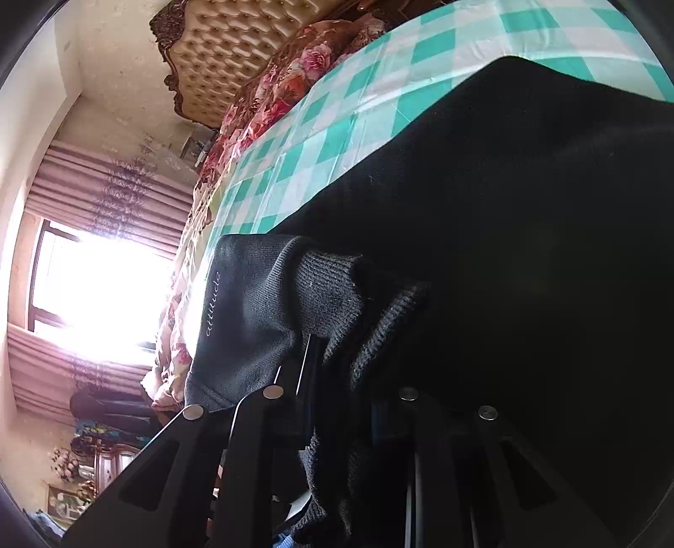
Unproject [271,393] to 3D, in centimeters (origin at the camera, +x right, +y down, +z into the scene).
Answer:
(-2.3, 3.8, 7.9)

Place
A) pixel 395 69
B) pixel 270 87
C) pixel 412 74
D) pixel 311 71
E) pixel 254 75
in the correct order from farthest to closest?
1. pixel 254 75
2. pixel 270 87
3. pixel 311 71
4. pixel 395 69
5. pixel 412 74

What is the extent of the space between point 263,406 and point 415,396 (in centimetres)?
4.9

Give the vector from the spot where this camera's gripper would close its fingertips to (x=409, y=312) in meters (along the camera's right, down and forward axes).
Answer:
(0.023, -0.025, -0.042)

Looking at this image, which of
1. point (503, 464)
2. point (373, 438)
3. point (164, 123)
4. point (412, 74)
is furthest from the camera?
point (164, 123)

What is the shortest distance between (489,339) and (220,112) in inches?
98.28

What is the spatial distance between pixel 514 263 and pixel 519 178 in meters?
0.039

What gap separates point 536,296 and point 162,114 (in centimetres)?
300.3

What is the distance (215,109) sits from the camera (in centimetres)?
171.7

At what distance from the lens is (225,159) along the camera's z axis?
1.186 metres

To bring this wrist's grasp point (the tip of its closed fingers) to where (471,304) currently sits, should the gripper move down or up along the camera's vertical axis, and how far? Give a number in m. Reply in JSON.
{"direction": "up", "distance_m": 0.026}

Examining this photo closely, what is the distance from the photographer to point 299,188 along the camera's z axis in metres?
0.292

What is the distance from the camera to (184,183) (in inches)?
89.16

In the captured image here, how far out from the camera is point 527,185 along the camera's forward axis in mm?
85

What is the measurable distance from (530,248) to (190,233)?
4.798 ft

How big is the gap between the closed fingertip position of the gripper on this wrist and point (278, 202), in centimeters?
25.8

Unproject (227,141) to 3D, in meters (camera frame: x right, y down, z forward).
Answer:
(-0.637, -0.789, 1.239)

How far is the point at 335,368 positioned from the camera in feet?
0.314

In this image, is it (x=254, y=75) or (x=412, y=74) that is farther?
(x=254, y=75)

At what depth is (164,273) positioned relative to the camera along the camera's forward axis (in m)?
2.265

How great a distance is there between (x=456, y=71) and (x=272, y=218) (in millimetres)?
275

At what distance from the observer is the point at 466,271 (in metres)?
0.103

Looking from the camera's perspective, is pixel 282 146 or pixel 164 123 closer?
pixel 282 146

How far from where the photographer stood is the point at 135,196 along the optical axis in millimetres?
1932

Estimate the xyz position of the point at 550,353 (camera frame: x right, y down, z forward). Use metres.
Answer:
(0.078, 0.027, 0.069)

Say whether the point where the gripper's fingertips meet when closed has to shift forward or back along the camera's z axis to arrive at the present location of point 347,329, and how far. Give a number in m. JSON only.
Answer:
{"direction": "back", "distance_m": 0.032}

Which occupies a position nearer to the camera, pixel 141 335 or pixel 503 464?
pixel 503 464
